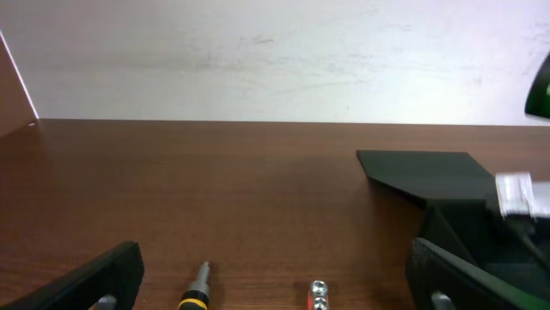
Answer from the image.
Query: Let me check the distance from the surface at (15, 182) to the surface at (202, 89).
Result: roughly 14.0in
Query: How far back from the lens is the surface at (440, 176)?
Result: roughly 17.5in
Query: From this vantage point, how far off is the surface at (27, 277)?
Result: roughly 11.1in
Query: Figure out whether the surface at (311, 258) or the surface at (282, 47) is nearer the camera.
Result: the surface at (311, 258)
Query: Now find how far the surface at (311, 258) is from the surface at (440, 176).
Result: roughly 10.8in
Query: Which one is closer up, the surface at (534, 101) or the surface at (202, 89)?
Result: the surface at (534, 101)
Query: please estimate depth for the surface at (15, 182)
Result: roughly 16.9in
